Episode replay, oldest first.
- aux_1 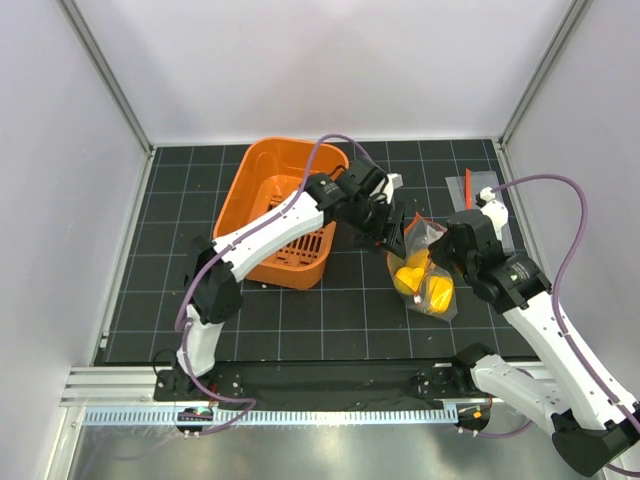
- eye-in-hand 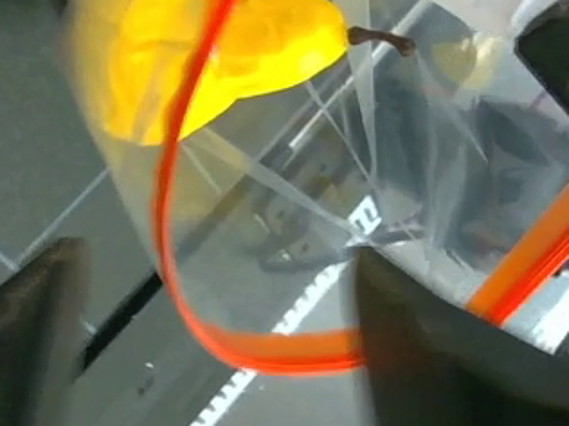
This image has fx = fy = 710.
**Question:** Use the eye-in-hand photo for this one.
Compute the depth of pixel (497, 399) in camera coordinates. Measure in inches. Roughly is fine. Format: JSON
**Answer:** {"estimate_in": 3}

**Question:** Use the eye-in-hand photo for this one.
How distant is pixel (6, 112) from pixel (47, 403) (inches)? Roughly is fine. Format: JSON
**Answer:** {"estimate_in": 9}

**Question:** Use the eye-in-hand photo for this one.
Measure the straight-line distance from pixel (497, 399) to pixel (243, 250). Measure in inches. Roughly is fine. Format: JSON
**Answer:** {"estimate_in": 15}

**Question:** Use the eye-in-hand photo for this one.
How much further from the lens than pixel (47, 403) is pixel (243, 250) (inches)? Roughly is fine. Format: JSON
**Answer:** {"estimate_in": 13}

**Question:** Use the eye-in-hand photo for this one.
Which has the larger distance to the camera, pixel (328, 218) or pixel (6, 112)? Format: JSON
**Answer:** {"estimate": "pixel (328, 218)"}

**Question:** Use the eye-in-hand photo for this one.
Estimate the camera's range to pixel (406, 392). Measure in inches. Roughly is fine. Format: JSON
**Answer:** {"estimate_in": 4}

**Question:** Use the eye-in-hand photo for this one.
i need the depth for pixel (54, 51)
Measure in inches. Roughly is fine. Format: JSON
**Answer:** {"estimate_in": 12}

